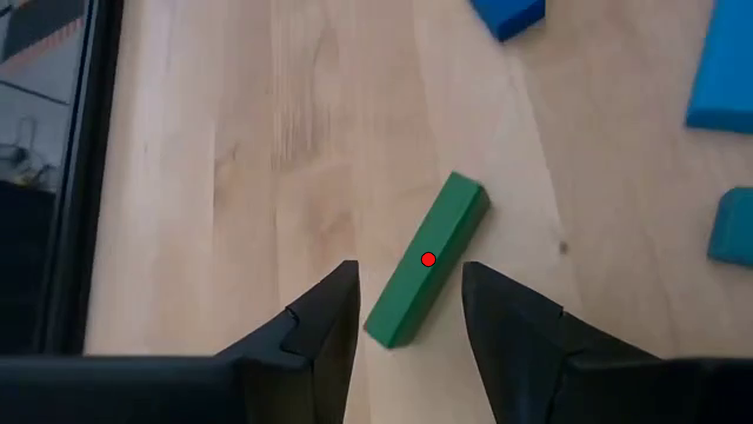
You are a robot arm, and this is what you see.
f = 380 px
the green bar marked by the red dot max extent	74 mm
